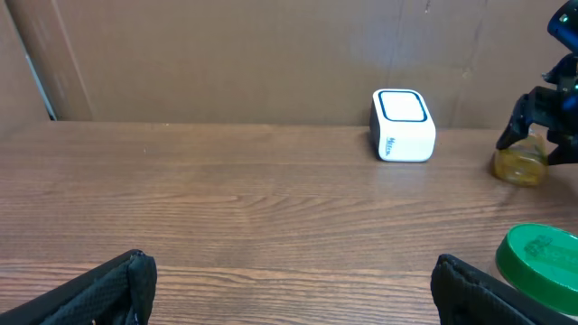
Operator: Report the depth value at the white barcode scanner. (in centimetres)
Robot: 47.1 centimeters
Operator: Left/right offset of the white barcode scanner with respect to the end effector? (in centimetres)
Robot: 18.1 centimeters right
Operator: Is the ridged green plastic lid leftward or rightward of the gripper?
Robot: right
